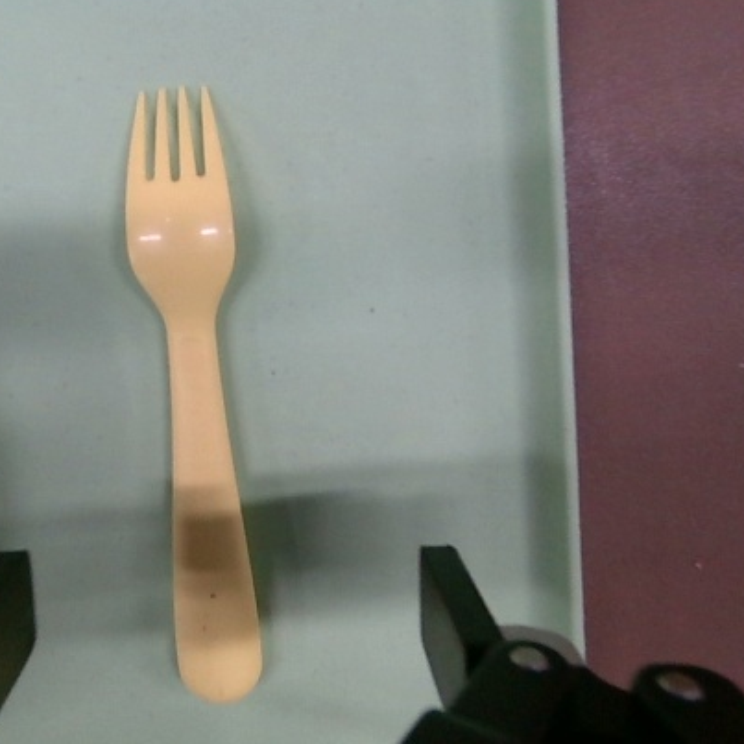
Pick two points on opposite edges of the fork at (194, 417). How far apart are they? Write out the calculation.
Actual span ≈ 13.5 cm
Edge pixels: (174, 158), (216, 699)
Span in pixels = √((216 − 174)² + (699 − 158)²) = 543 px
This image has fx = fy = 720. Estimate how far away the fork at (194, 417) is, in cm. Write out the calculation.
Depth = focal length × actual span ÷ span in pixels = 720 × 13.5 ÷ 543 = 17.9 cm
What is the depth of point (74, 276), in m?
0.174
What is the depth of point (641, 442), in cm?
18.0
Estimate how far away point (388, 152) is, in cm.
17.0
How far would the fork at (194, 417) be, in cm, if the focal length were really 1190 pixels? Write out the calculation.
Depth = focal length × actual span ÷ span in pixels = 1190 × 13.5 ÷ 543 = 29.6 cm
